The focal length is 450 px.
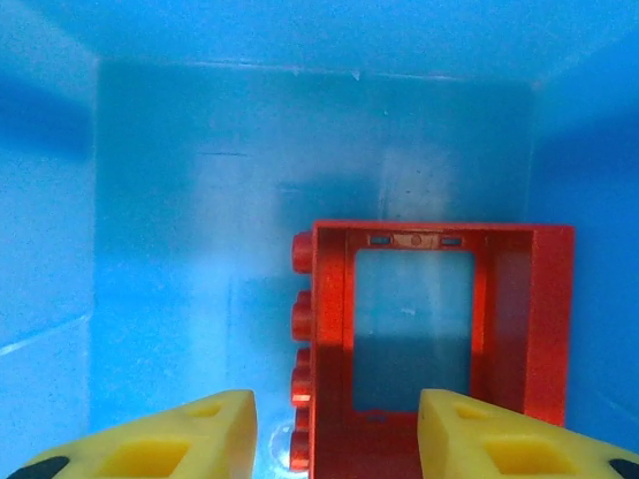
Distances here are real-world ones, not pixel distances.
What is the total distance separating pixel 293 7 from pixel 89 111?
2.58 inches

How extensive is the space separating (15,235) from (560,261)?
4.75 inches

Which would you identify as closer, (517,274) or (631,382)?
(631,382)

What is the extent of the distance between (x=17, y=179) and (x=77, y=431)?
0.239 feet

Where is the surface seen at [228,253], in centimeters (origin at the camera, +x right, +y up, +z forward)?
(-2.6, -0.4, 12.8)

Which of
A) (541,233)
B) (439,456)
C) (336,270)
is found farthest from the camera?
(336,270)

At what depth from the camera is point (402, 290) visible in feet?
0.41

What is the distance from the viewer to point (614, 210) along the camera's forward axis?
9.2 cm

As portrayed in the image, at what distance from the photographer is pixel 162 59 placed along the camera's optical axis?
123 mm

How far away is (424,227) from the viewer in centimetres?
10.3

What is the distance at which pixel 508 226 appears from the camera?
0.10 m

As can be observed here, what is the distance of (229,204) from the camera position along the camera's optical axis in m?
0.13

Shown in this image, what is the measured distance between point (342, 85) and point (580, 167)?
0.06 metres

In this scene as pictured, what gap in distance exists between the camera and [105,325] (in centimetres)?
13.0

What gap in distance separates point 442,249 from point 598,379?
0.05 metres

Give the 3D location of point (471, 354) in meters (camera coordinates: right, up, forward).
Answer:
(0.043, -0.033, 0.127)

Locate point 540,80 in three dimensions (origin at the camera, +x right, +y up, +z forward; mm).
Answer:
(60, 43, 120)

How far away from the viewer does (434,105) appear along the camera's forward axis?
124mm

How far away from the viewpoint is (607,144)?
0.10m

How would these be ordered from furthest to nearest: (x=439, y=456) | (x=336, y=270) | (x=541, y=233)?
(x=336, y=270), (x=541, y=233), (x=439, y=456)

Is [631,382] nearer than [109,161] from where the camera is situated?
Yes

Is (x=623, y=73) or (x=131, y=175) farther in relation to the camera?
(x=131, y=175)

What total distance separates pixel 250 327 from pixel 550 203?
88 millimetres
